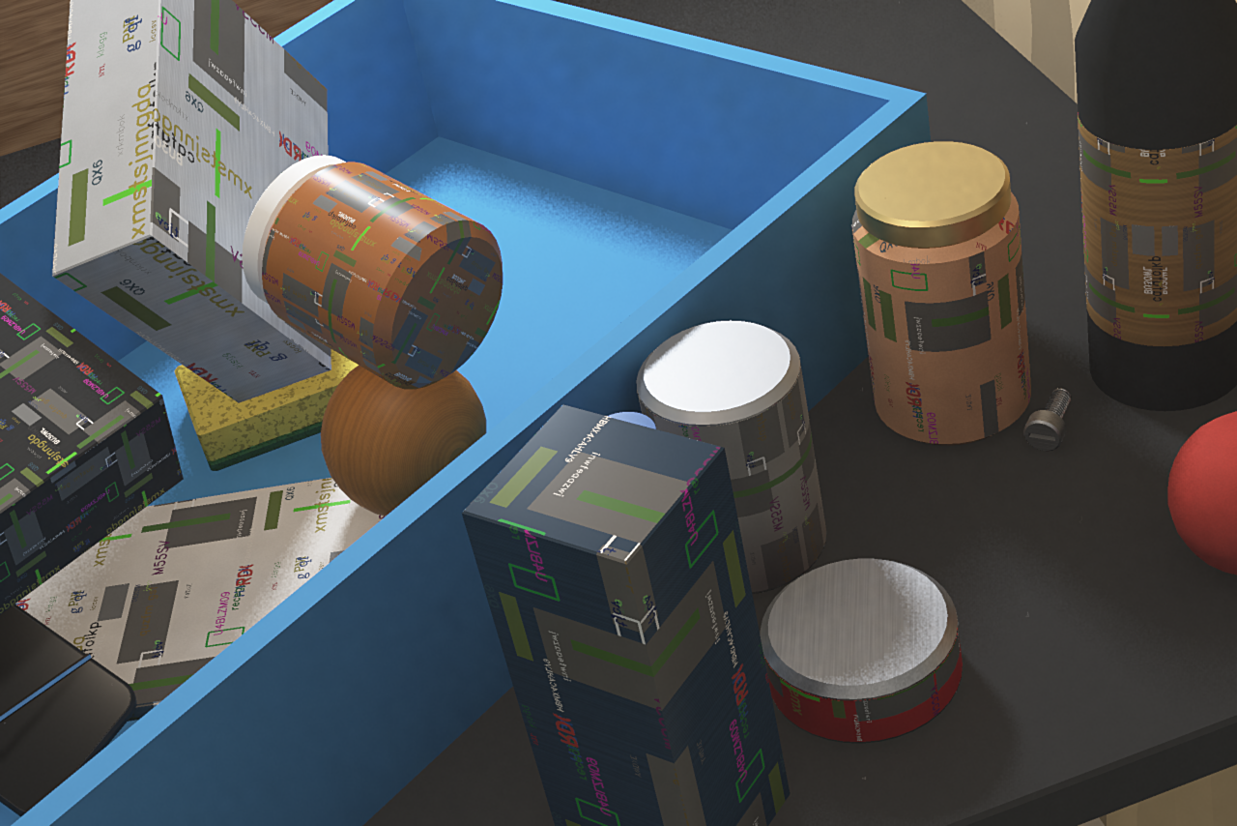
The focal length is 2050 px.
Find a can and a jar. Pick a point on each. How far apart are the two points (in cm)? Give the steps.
Can: at (757, 429), depth ~ 89.2 cm
Jar: at (942, 292), depth ~ 94.7 cm
Offset across the image ~ 11.0 cm
Depth offset = 94.7 - 89.2 = 5.5 cm
Total distance = sqrt(offset across the image**2 + depth offset**2) = sqrt(11.0**2 + 5.5**2) = 12.3 cm
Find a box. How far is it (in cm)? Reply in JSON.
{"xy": [182, 180], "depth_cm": 99.4}
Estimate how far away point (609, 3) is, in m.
1.453
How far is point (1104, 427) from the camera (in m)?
1.001
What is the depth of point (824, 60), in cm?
133.4
